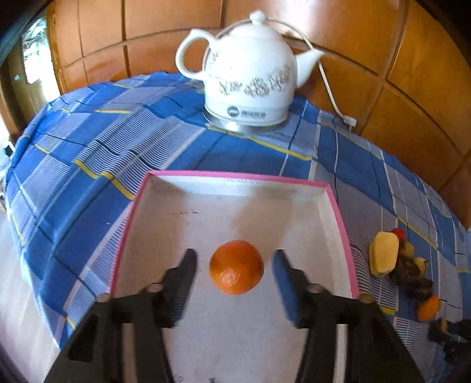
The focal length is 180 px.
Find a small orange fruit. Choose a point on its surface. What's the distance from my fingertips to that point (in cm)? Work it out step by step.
Where the fingertips would meet: at (233, 252), depth ≈ 13.1 cm
Small orange fruit: at (236, 267), depth ≈ 10.5 cm
Forward = object depth - fingertip depth = 10.5 - 13.1 = -2.6 cm
Right of the fingertips ≈ 0.2 cm
Down from the fingertips ≈ 0.3 cm
Distance = √(forward² + right² + down²) = √((-2.6)² + 0.2² + 0.3²) = 2.6 cm
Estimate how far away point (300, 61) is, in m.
0.197
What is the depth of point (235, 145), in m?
0.236
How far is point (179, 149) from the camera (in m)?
0.225
